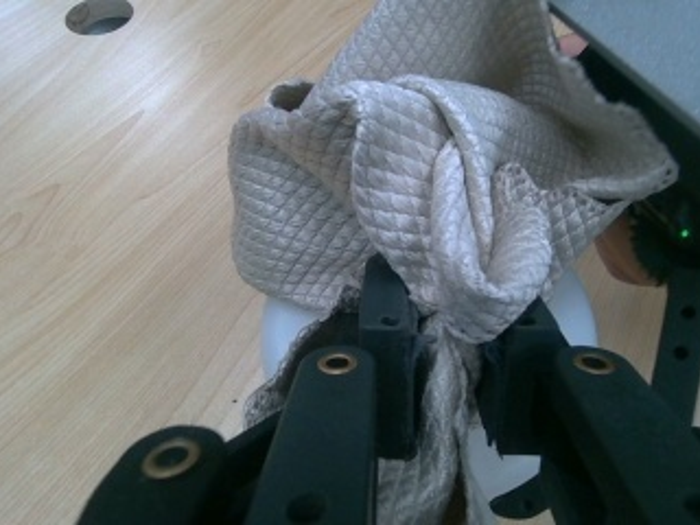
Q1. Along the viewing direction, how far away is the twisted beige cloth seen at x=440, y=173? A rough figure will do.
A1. Estimated at 4 in.

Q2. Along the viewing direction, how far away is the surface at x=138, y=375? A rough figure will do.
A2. Estimated at 9 in.

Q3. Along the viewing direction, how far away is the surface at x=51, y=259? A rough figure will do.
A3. Estimated at 11 in.

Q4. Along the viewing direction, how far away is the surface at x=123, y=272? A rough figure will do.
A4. Estimated at 10 in.

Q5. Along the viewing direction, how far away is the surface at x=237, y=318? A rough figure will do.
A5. Estimated at 10 in.

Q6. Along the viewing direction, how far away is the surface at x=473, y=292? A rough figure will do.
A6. Estimated at 3 in.

